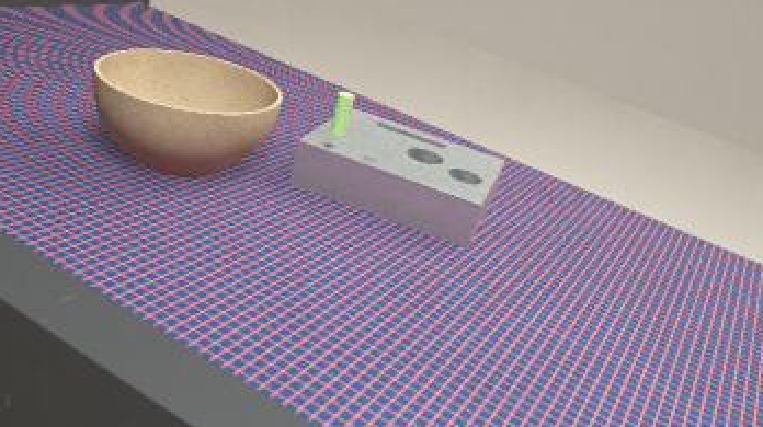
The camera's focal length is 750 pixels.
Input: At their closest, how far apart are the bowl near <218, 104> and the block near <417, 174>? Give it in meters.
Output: 0.026 m
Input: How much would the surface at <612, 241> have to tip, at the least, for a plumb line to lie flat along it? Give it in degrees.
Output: 90 degrees
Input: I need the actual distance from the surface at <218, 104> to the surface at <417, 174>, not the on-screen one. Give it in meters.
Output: 0.216 m
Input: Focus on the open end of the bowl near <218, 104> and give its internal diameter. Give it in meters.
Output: 0.152 m
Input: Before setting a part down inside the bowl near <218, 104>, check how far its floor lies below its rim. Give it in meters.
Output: 0.071 m
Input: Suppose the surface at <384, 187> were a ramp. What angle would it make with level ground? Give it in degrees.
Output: 90 degrees
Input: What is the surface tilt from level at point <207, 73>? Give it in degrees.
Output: 83 degrees
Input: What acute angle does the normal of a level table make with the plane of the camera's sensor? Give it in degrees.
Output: 25 degrees
